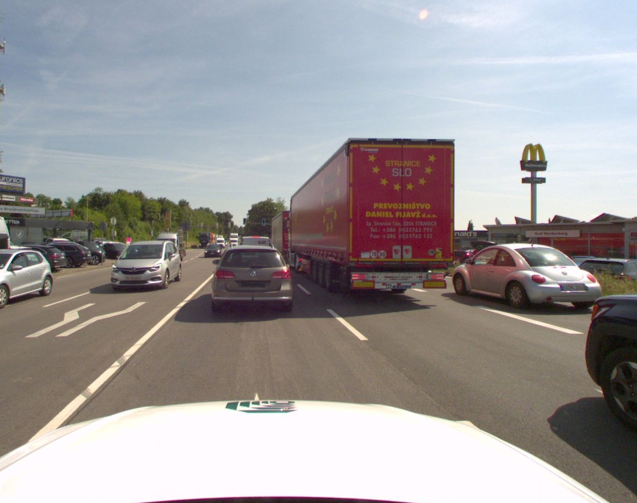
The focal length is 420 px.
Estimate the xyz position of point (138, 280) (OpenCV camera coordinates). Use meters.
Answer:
(-6.10, 0.99, 13.49)

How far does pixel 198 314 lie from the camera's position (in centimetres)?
872

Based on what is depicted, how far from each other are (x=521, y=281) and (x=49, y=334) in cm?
998

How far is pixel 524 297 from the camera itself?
10233 mm

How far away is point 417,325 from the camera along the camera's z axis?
7987 millimetres

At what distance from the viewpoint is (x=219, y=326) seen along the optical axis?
293 inches

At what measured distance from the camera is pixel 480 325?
26.8ft

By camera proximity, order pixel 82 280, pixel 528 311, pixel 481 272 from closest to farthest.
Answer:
pixel 528 311 → pixel 481 272 → pixel 82 280

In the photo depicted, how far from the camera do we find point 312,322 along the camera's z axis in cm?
798

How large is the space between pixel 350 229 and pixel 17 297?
883cm

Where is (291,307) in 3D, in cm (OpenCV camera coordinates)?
(-66, 120, 931)

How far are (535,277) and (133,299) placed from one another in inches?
383

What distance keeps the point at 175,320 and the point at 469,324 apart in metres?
5.45

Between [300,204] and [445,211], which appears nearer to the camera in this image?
[445,211]

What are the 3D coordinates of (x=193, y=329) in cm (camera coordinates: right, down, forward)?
(-218, 133, 709)

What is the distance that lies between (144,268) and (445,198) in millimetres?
9360

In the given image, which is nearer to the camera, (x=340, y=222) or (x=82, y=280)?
(x=340, y=222)

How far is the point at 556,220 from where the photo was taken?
4230 centimetres

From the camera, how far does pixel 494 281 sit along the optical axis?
11.4 meters

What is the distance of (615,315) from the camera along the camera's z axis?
13.0 feet

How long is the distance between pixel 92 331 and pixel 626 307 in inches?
278

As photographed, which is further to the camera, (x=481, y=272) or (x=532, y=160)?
(x=532, y=160)

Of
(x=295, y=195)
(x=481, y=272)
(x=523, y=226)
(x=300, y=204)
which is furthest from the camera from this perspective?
(x=523, y=226)
